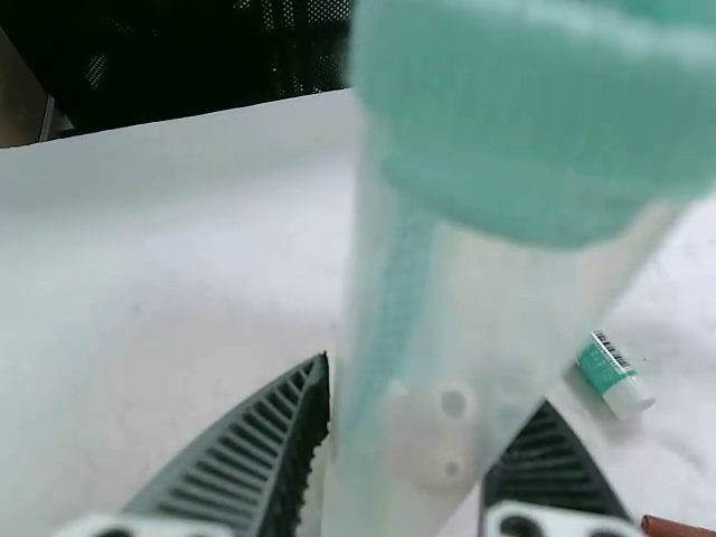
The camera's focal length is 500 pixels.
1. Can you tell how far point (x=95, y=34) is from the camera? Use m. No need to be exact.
It's roughly 0.44 m from the lens.
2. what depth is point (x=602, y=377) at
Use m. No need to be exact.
Roughly 0.24 m from the viewpoint.
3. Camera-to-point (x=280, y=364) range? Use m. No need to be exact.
About 0.27 m from the camera.
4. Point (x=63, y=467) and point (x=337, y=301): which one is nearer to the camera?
Point (x=63, y=467) is closer to the camera.
